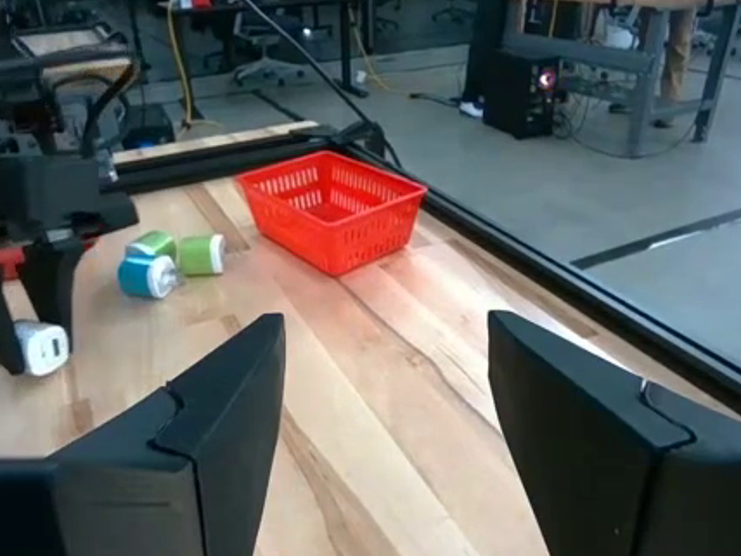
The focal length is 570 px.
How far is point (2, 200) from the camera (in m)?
0.316
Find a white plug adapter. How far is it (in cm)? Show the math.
Pixel: (45, 345)
Edges: (22, 350), (67, 338)
Apparent span = sqrt((67 - 22)**2 + (350 - 338)**2) = 47 px
True span ~ 2.8 cm
Depth = focal length * true span / apparent span = 570 * 2.8 / 47 = 34.0 cm
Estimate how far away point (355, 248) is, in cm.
47.1
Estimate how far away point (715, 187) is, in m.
2.706
